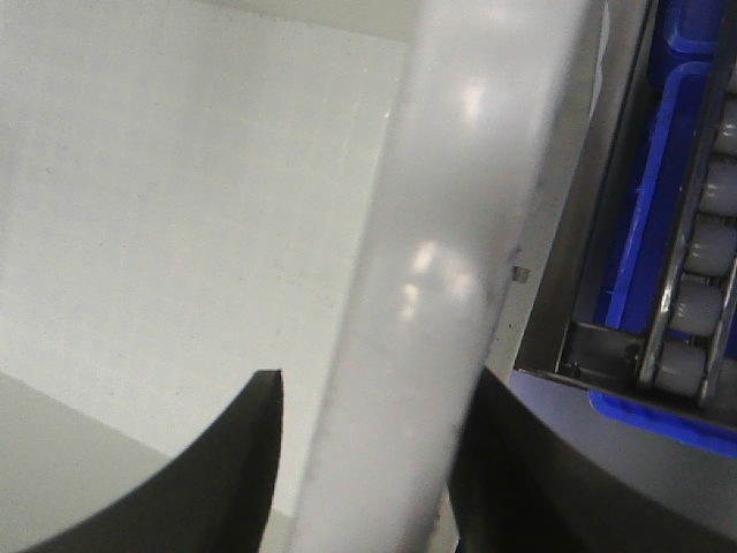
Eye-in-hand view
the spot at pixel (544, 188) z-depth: 23.1 cm
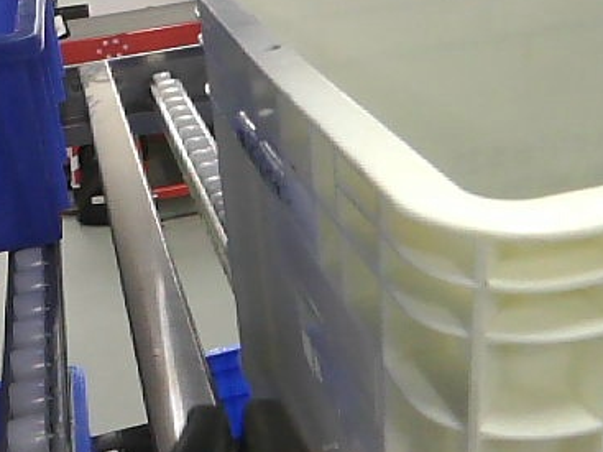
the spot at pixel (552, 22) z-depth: 44.0 cm
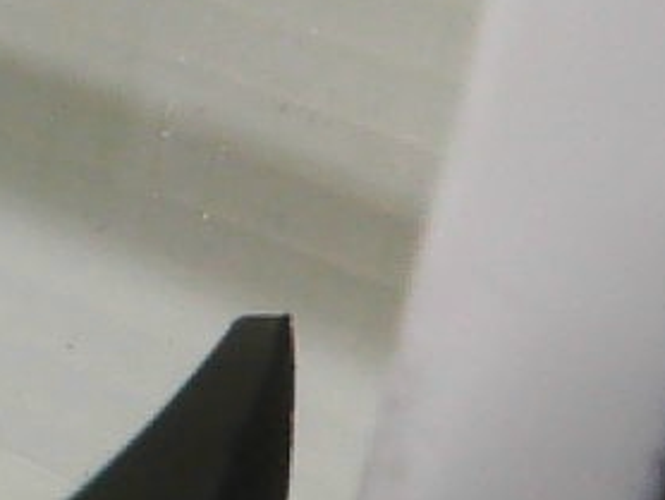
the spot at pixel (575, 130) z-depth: 6.5 cm
